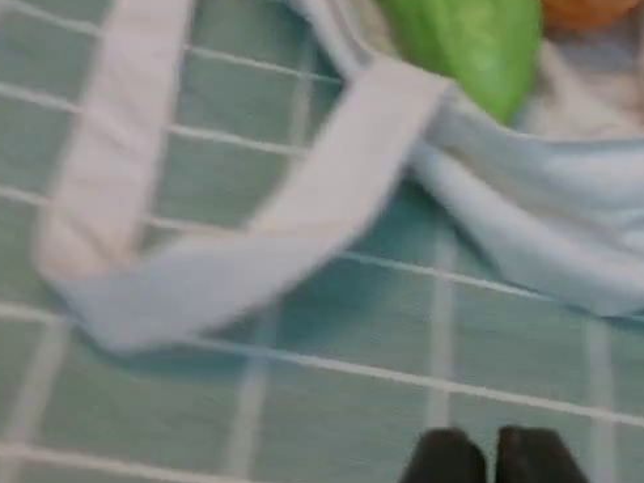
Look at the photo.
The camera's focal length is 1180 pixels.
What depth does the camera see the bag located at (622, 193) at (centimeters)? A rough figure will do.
31 cm

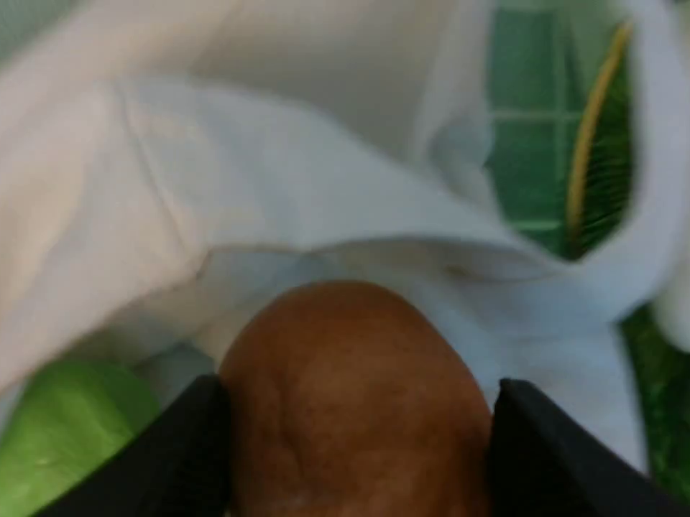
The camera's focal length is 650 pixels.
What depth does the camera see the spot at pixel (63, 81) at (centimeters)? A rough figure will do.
20 cm

